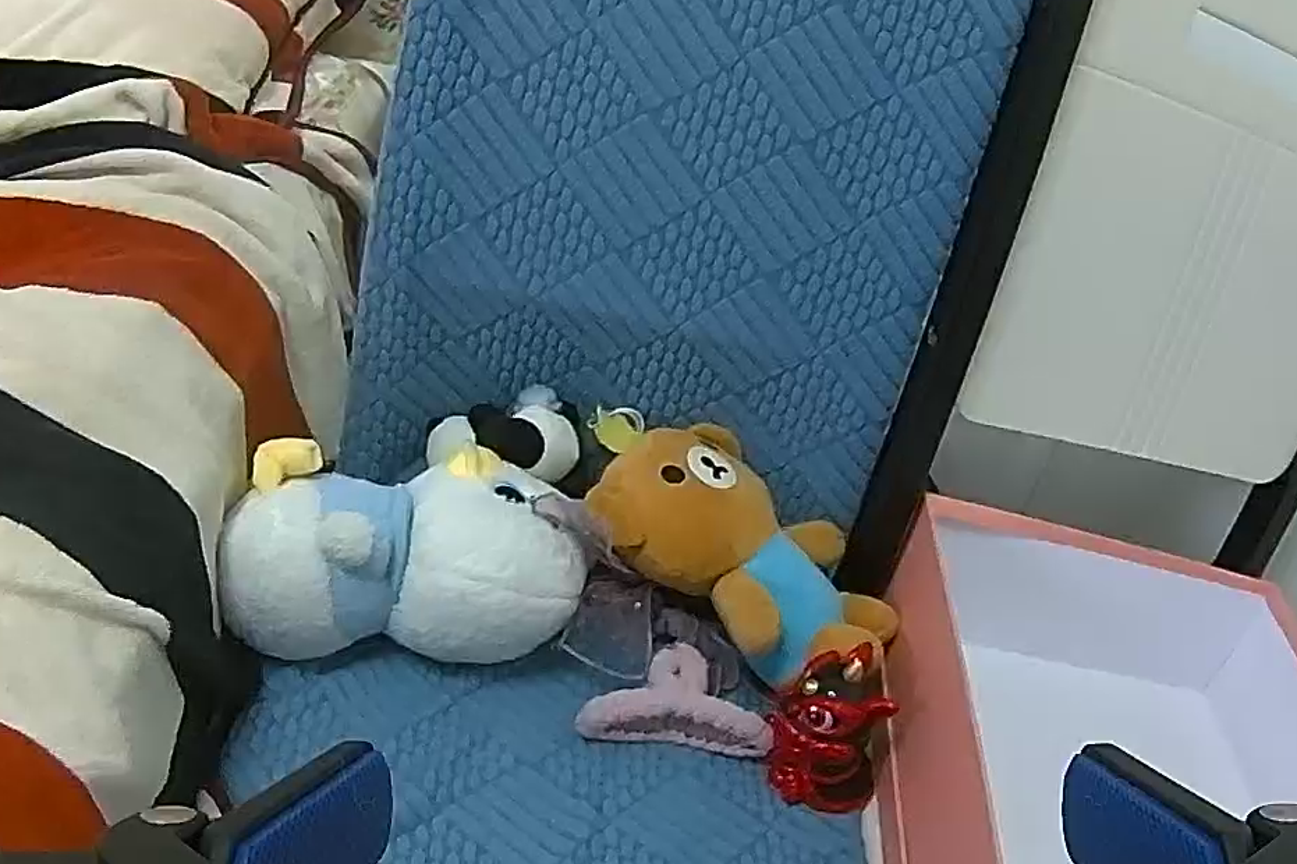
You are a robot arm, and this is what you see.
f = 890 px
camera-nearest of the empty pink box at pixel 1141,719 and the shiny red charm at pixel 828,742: shiny red charm
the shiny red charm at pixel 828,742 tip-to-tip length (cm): 12.1
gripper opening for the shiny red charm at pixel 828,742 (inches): 3.0
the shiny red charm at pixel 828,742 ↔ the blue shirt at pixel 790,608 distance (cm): 10.1
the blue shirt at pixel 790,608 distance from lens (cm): 62.1
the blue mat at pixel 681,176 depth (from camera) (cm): 57.6
